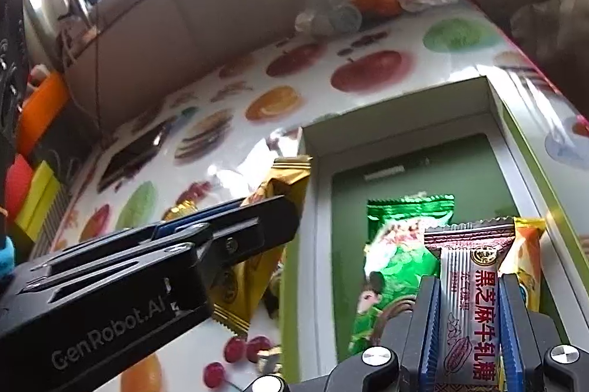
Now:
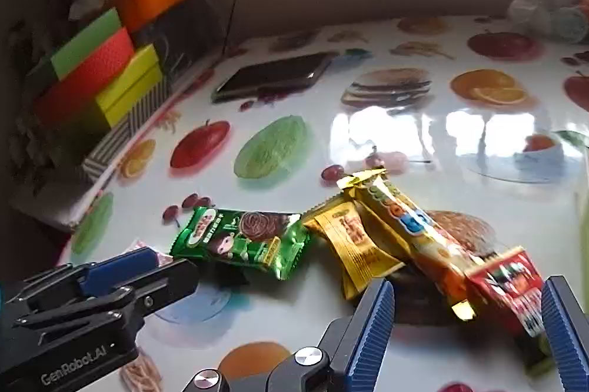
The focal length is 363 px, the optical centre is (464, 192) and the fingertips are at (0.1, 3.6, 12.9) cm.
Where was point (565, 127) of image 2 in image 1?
[321, 115]
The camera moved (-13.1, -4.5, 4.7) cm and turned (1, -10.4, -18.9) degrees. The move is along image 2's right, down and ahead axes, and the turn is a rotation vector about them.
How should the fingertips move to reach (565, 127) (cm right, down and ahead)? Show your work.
In image 1: (321, 115)
Lens distortion: too large to triangulate
Depth: about 29.8 cm
Right of the camera: about 8.6 cm
Down from the camera: about -5.5 cm
From the fingertips = (right, down, depth) - fingertips = (8.6, -5.5, 29.8) - (0.1, 3.6, 12.9) = (8.5, -9.1, 16.9) cm
Would closing now pinch that exact spot? no
